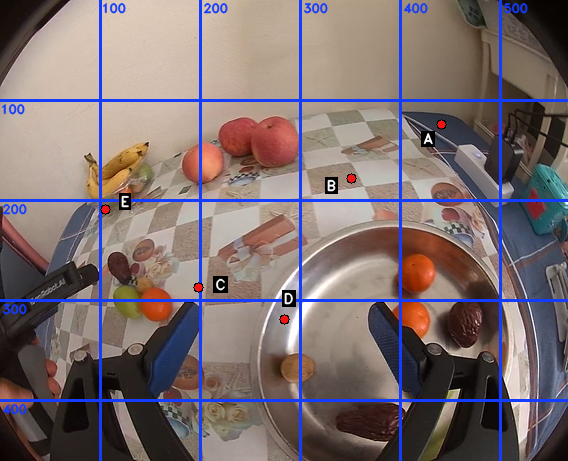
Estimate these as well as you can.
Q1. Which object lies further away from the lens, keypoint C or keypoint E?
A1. Keypoint E sits farther back.

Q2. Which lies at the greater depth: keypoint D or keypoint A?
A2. That's keypoint A.

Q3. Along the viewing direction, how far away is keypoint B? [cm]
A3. Close to 26.2 centimetres.

